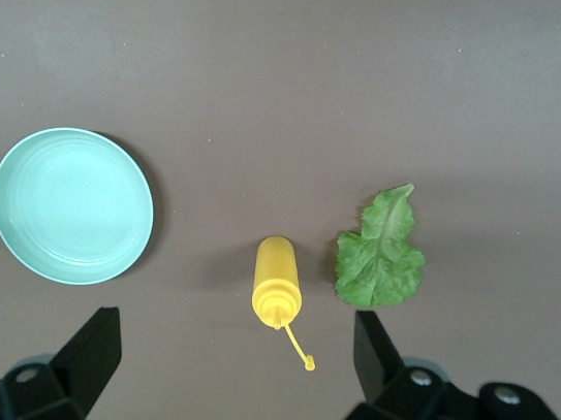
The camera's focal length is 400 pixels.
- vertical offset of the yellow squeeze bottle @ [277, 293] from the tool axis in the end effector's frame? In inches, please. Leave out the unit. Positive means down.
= 3.0
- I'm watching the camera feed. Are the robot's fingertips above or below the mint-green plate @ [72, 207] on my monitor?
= below
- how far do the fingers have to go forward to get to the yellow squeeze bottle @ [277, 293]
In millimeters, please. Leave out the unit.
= 200
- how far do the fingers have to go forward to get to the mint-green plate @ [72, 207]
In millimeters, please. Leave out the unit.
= 343
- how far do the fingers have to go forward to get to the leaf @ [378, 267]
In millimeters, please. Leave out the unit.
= 331
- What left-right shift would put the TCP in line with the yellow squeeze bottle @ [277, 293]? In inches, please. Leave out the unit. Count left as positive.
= -0.9
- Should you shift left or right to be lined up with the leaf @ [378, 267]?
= right
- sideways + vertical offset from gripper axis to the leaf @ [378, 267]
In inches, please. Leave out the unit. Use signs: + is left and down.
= -6.1, 3.9
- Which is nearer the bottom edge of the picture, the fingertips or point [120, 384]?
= point [120, 384]
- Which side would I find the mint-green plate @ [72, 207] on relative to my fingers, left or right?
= left
